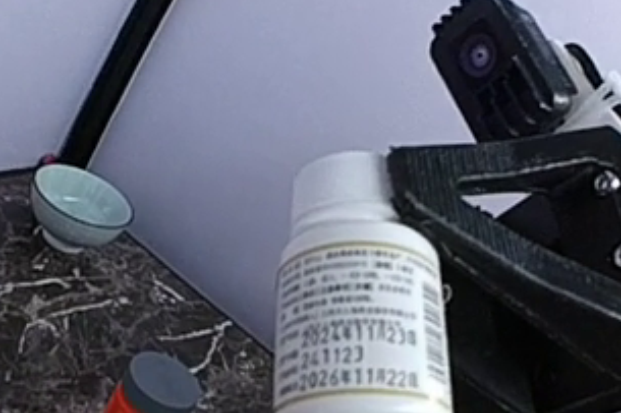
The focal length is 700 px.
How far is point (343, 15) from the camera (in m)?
0.734
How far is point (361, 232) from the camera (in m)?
0.131
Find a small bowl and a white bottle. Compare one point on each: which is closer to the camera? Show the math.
Small bowl: at (94, 214), depth ≈ 70.6 cm
White bottle: at (361, 371), depth ≈ 11.9 cm
Depths: 11.9 < 70.6
Closer: white bottle
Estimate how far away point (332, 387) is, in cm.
11.9
